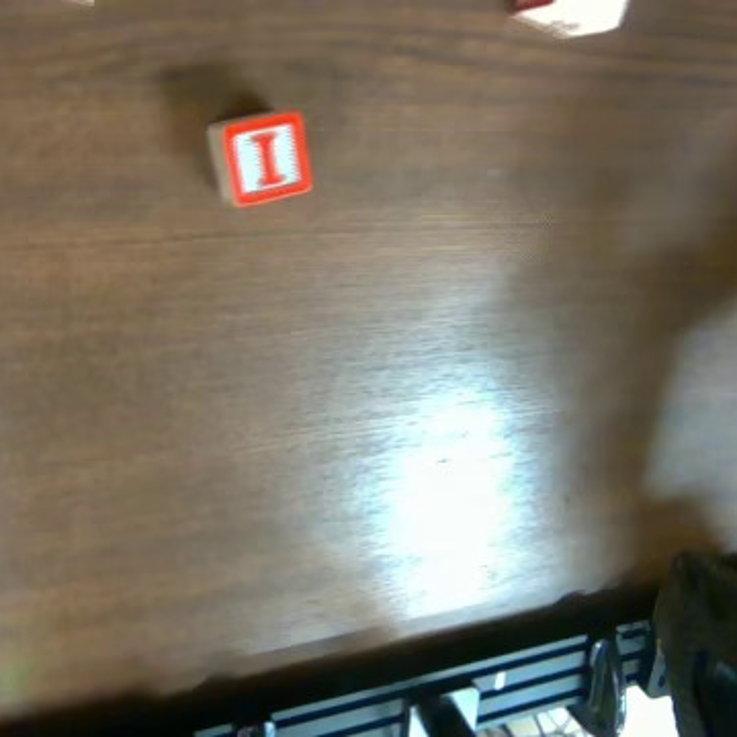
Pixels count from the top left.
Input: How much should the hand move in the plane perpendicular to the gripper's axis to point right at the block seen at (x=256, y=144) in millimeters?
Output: 12mm left, then 39mm up
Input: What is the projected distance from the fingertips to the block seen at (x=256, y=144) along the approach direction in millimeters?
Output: 185mm
